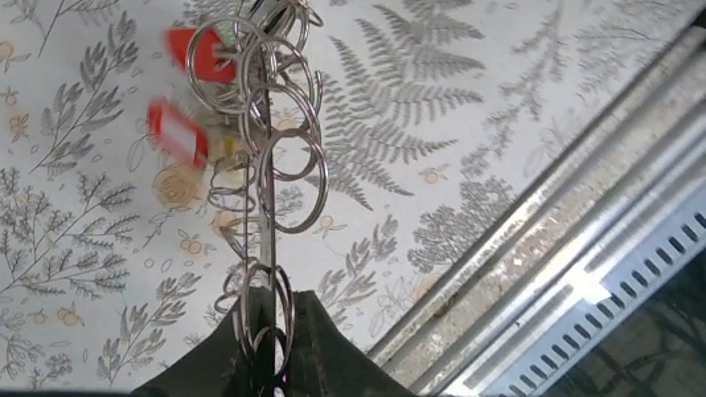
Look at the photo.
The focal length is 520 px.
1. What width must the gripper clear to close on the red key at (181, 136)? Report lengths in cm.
~2.4 cm.
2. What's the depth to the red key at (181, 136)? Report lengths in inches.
~12.3 in.
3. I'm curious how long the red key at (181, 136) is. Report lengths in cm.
~4.4 cm.
